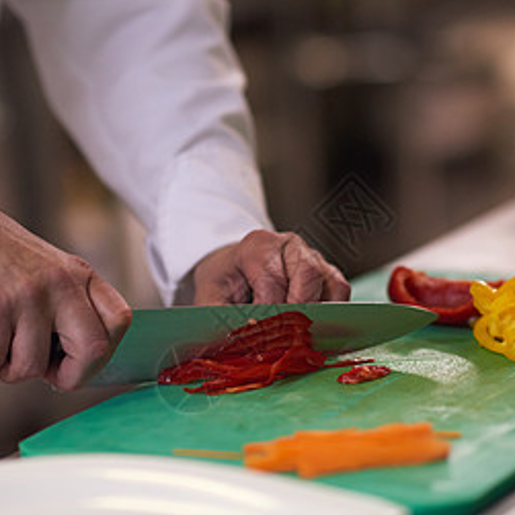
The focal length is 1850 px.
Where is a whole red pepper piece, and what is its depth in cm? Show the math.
Pixel: (436, 294)
Edge pixels: (390, 280), (477, 310)
Size in the image = sqrt((477 - 390)^2 + (310 - 280)^2) = 92 px
True size: about 6.3 cm
Depth = focal length * true size / size in the image = 1850 * 6.3 / 92 = 126.7 cm
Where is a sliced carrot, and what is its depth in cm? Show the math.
Pixel: (347, 450)
Edge pixels: (245, 458), (448, 442)
Size in the image = sqrt((448 - 245)^2 + (458 - 442)^2) = 204 px
True size: about 11.2 cm
Depth = focal length * true size / size in the image = 1850 * 11.2 / 204 = 101.6 cm
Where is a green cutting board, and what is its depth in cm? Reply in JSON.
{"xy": [411, 392], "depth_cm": 112.8}
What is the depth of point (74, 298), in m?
1.070
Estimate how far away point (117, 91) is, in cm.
143.4
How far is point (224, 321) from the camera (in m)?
1.166
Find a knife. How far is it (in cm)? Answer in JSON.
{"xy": [140, 339], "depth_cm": 115.1}
